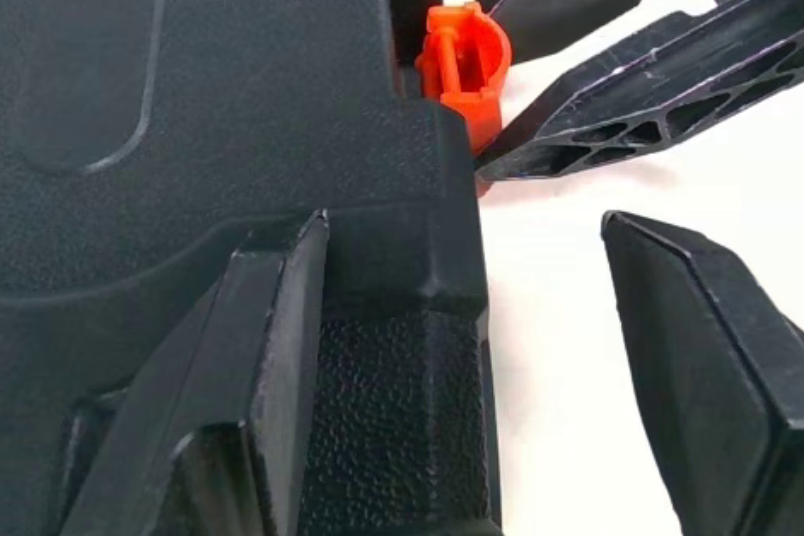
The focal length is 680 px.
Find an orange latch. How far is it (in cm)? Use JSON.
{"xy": [465, 62], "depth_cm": 13.5}
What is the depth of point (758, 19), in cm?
11.9
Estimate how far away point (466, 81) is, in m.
0.134
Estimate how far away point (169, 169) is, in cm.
11.4
